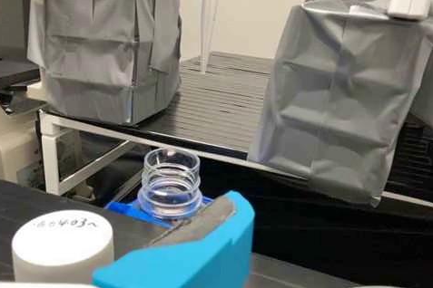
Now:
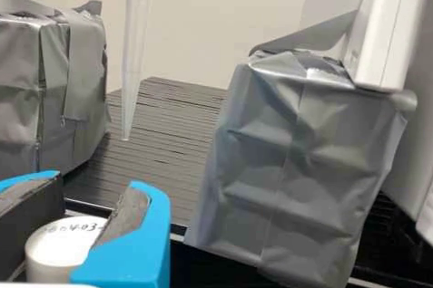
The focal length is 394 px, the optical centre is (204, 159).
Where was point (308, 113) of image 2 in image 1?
[350, 42]
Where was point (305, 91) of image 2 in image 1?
[347, 23]
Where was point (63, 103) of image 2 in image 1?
[150, 56]
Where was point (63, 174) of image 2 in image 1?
[149, 116]
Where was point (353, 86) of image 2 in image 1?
[387, 17]
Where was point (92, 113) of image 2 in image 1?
[170, 68]
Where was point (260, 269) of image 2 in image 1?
[309, 180]
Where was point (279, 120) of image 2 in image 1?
[326, 50]
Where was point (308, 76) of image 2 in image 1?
[350, 12]
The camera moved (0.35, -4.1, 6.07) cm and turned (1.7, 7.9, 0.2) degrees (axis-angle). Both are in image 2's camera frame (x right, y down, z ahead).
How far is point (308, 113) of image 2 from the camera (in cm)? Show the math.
In image 1: (350, 42)
Lens distortion: small
With the camera's turn undone = (350, 42) rotated by (-1.7, -7.9, -0.2) degrees = (290, 59)
Shift in y = 59 - 113 = -54 px
Pixels from centre = 59 - 159 = -100 px
Depth = (focal length * move down - pixels from centre * move ahead) / shift = (394 * (-4.1) - (-100) * 6.07) / (-54) = (-1615.4 - (-607)) / (-54) = -1008.4 / (-54) = 18.7 cm
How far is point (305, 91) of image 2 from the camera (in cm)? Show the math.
In image 1: (347, 23)
Lens distortion: small
With the camera's turn undone = (347, 23) rotated by (-1.7, -7.9, -0.2) degrees = (287, 41)
Shift in y = 41 - 91 = -50 px
Pixels from centre = 41 - 159 = -118 px
Depth = (focal length * move down - pixels from centre * move ahead) / shift = (394 * (-4.1) - (-118) * 6.07) / (-50) = (-1615.4 - (-716.26)) / (-50) = -899.14 / (-50) = 18.0 cm
